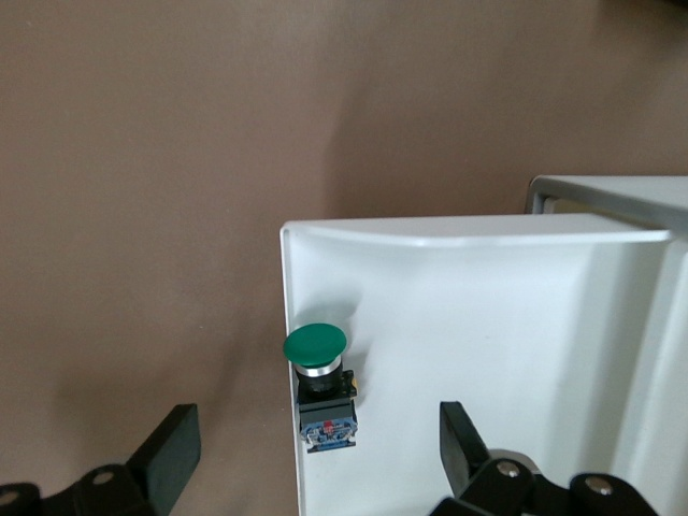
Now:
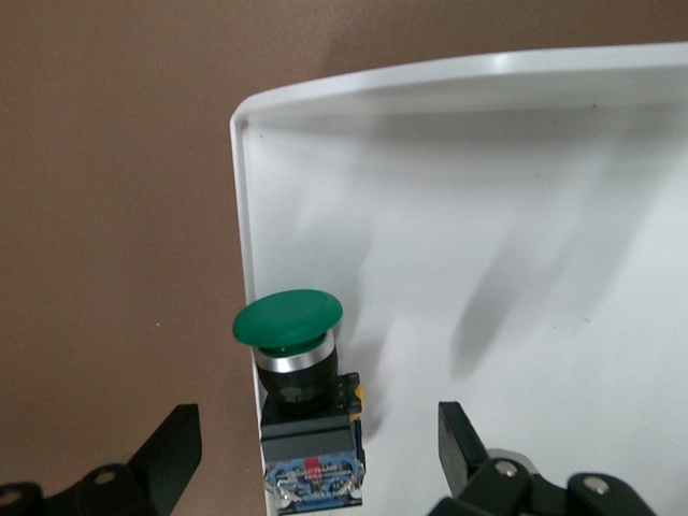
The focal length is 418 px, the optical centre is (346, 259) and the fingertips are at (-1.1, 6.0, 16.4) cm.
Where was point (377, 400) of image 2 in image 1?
[364, 384]
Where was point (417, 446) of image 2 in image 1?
[387, 410]
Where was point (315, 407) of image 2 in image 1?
[330, 393]
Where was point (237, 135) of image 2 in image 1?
[283, 237]
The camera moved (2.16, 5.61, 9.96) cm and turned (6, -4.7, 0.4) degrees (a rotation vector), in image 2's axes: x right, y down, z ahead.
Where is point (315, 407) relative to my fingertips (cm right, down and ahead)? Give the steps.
Same point in image 1: (330, 393)
Lens distortion: small
With the camera's turn undone = (330, 393) rotated by (-6, 4.7, -0.4) degrees = (366, 443)
Disparity in x = 366 - 315 = 51 px
Pixels from centre = 366 - 346 = 20 px
Depth = (focal length × move right - pixels from centre × move ahead) / disparity = (418 × 2.16 - 20 × 9.96) / 51 = (902.88 - 199.2) / 51 = 703.68 / 51 = 13.8 cm
Right of the camera = (x - centre x) × depth / focal length = (315 - 346) × 13.8 / 418 = -1.0 cm
Down from the camera = (y - centre y) × depth / focal length = (407 - 259) × 13.8 / 418 = 4.9 cm
Offset = (right, down, depth) - fingertips = (-1.0, 4.9, 13.8) - (-1.1, 6.0, 16.4) = (0.1, -1.1, -2.6) cm
Between the fingers? maybe
